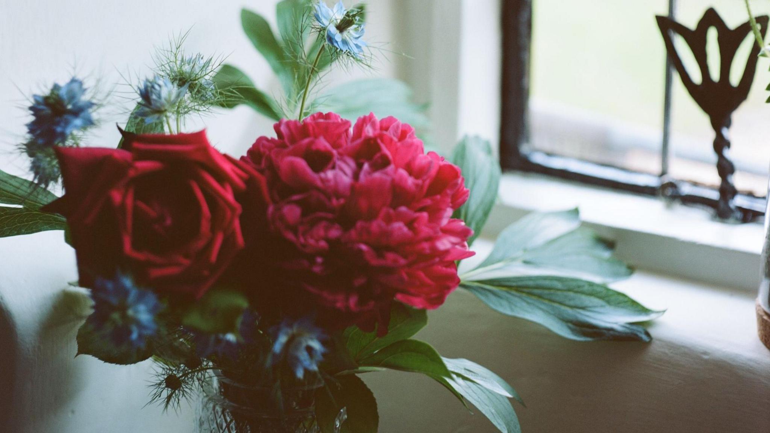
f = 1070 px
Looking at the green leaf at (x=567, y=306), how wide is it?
3.8 cm
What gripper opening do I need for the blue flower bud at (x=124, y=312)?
3.7 cm
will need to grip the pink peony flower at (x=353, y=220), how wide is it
11.0 cm
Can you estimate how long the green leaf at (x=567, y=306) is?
12.9 cm
